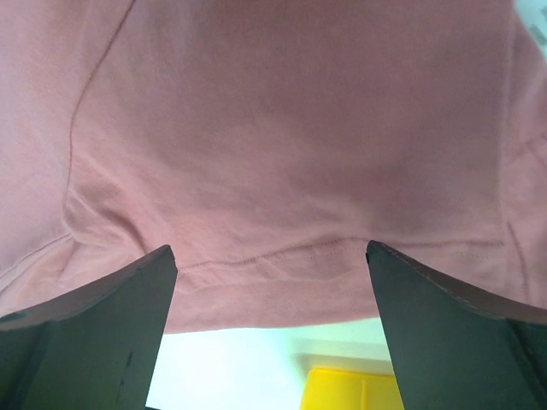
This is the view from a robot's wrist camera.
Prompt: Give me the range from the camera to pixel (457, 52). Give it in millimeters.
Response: Roughly 115 mm.

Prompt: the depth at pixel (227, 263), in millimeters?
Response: Roughly 202 mm.

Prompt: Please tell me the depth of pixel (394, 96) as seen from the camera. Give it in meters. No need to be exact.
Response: Roughly 0.12 m.

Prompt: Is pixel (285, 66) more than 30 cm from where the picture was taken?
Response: No.

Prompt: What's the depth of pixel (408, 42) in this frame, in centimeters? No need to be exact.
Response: Roughly 11 cm.

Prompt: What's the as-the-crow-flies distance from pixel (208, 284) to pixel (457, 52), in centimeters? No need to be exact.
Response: Roughly 19 cm.

